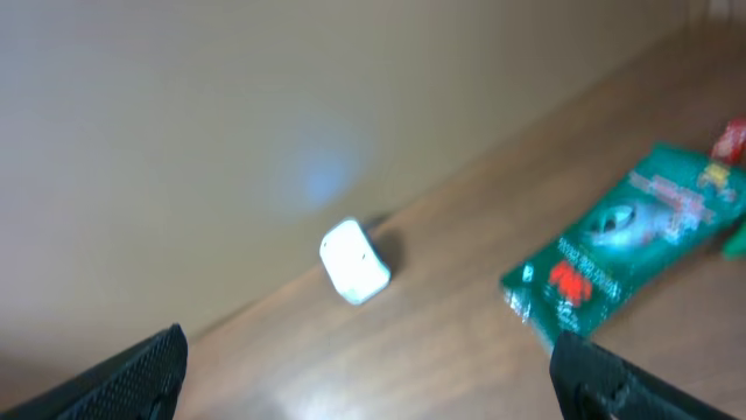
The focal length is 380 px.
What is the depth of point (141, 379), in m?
0.076
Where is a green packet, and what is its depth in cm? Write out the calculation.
Position in the image: (677, 198)
Endpoints: (532, 322), (719, 163)
Apparent size = √((719 − 532)² + (322 − 163)²) = 245 px
Physical size ≈ 28.9 cm
Depth = focal length × physical size ÷ apparent size = 380 × 28.9 ÷ 245 = 44.8 cm
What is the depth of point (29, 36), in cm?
48.5
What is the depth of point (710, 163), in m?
0.444
